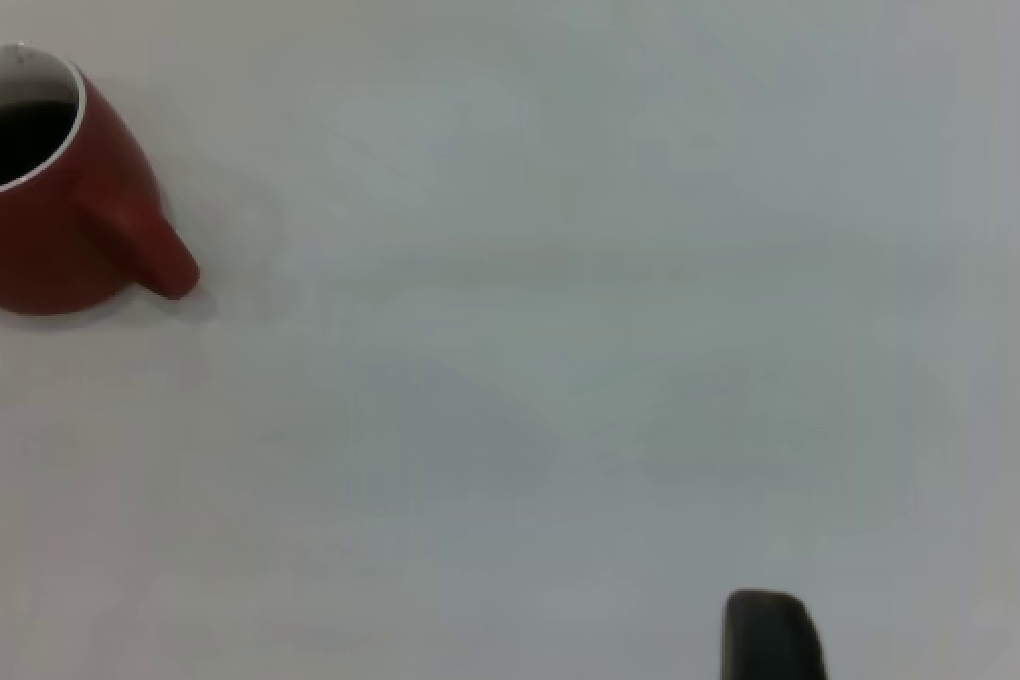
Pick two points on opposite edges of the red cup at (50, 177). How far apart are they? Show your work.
True size: about 11.4 cm
Opposite edges: (33, 49), (68, 312)
Size in the image = sqrt((68 - 33)^2 + (312 - 49)^2) = 265 px
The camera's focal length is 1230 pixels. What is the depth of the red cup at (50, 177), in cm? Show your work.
Distance = focal length * true size / size in the image = 1230 * 11.4 / 265 = 52.9 cm
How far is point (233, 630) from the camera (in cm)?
48.5
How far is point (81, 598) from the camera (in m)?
0.49
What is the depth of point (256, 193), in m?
0.59
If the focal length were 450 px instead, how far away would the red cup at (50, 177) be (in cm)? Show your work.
Distance = focal length * true size / size in the image = 450 * 11.4 / 265 = 19.4 cm
